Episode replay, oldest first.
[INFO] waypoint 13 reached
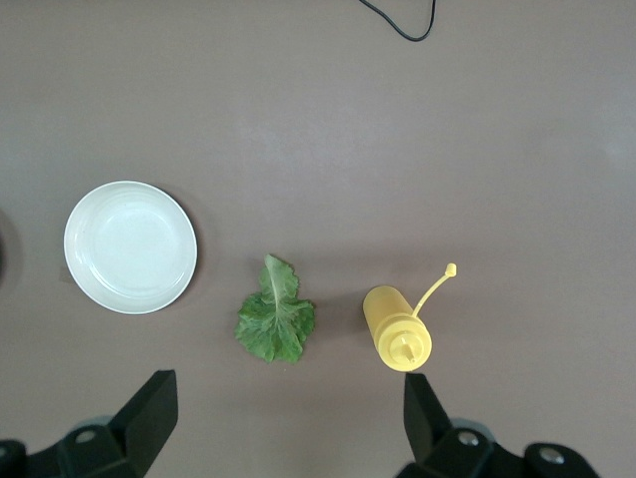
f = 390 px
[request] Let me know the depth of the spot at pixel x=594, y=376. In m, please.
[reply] Approximately 0.607 metres
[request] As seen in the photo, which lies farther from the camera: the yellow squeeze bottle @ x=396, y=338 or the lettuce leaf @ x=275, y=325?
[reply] The lettuce leaf
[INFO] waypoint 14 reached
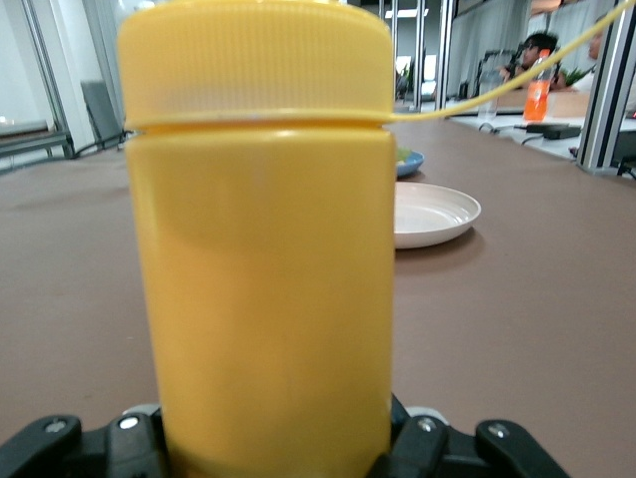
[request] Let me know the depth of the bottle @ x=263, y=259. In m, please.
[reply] Approximately 0.068 metres
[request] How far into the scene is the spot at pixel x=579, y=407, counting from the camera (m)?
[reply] Approximately 0.191 metres
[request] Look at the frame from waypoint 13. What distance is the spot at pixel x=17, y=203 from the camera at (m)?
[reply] Approximately 0.592 metres
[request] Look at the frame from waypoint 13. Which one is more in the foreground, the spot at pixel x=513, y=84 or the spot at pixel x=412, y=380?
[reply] The spot at pixel x=412, y=380
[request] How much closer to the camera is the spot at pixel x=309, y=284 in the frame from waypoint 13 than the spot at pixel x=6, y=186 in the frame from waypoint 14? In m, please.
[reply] 0.153 metres
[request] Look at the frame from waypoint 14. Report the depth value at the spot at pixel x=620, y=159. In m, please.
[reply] Approximately 0.693 metres
